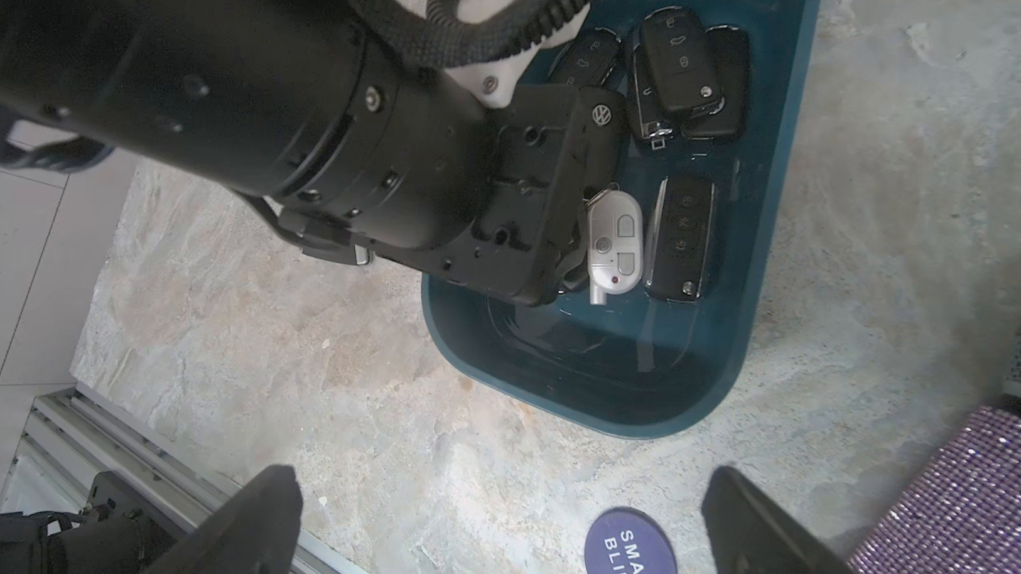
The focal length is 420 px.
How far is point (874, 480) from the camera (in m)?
0.195
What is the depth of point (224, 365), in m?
0.416
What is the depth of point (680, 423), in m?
0.176
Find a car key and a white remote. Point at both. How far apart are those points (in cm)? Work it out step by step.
Car key: at (680, 223), depth ≈ 23.4 cm
White remote: at (613, 215), depth ≈ 24.3 cm
Offset in the image plane ≈ 3.5 cm
Depth offset = 24.3 - 23.4 = 0.9 cm
Straight-line distance = √(offset in the image plane² + depth offset²) = √(3.5² + 0.9²) = 3.6 cm
